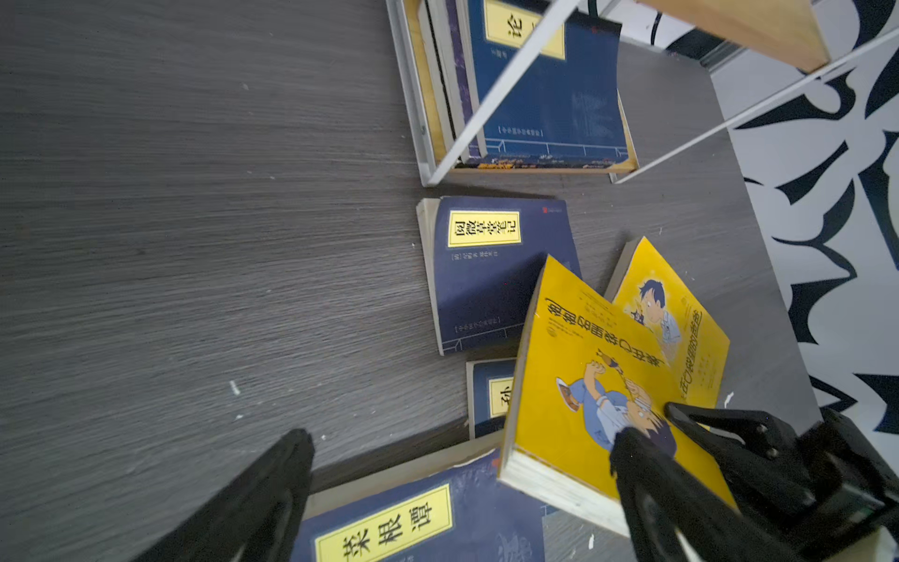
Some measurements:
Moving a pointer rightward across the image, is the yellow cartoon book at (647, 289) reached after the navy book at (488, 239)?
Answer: yes
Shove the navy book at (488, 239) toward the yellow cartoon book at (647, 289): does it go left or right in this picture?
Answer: right
